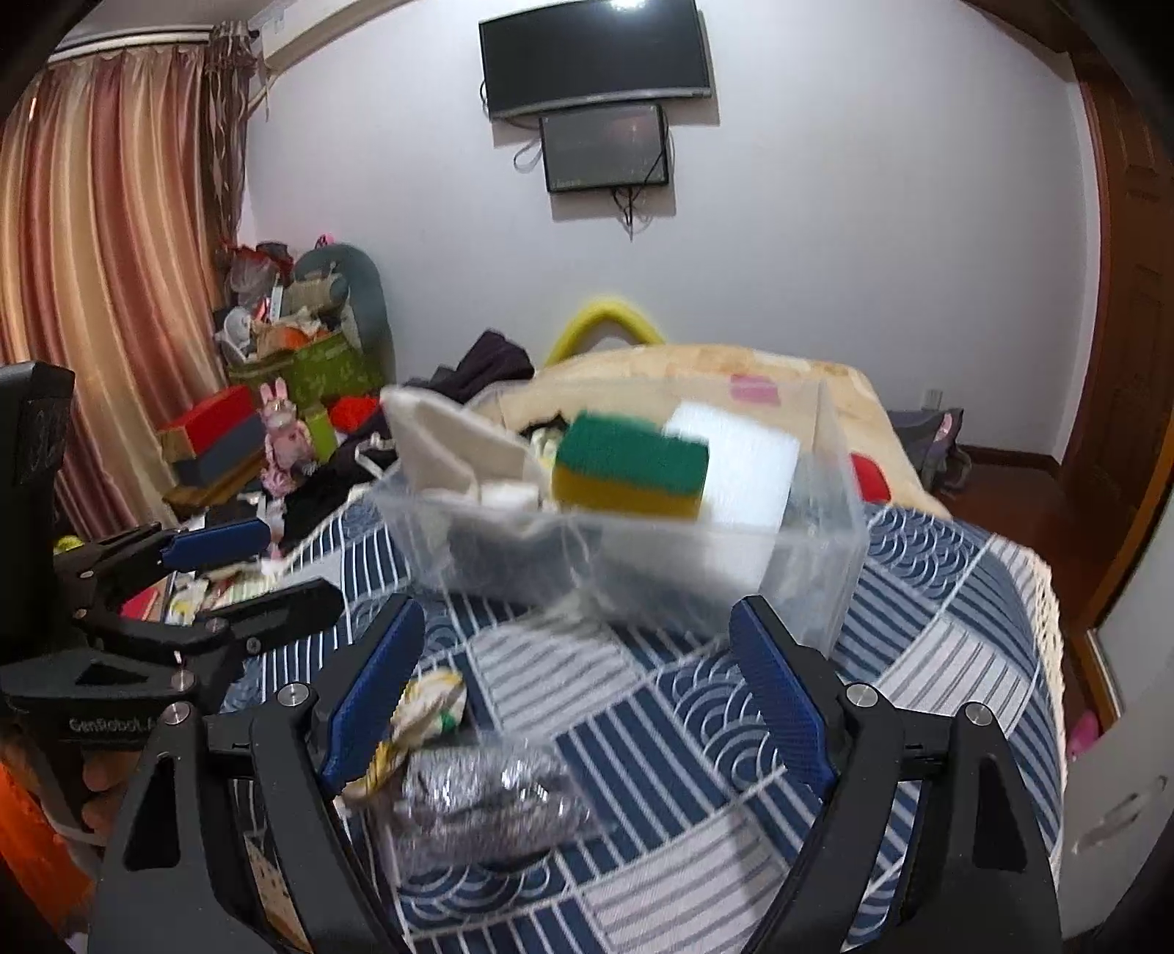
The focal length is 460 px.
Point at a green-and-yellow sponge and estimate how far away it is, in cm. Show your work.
Location: (630, 466)
Opposite edges: (554, 457), (705, 477)
Size in pixels = sqrt((705 - 554)**2 + (477 - 457)**2) = 152 px
True size ~ 6.4 cm
Distance = focal length * true size / size in pixels = 460 * 6.4 / 152 = 19.4 cm
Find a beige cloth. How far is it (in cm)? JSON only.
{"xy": [447, 439], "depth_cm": 22.2}
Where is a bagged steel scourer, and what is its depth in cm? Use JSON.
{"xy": [483, 803], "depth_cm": 13.7}
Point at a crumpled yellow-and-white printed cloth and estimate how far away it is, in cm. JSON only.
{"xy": [425, 708], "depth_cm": 17.5}
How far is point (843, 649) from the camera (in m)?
0.183
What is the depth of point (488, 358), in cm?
91.5
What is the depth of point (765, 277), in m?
1.301
